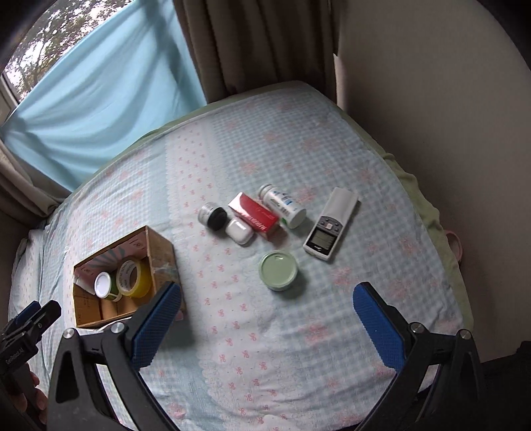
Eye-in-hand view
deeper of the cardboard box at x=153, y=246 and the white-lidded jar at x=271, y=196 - The white-lidded jar.
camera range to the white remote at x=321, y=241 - 14.9 inches.
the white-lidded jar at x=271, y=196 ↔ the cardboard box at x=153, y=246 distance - 10.0 inches.
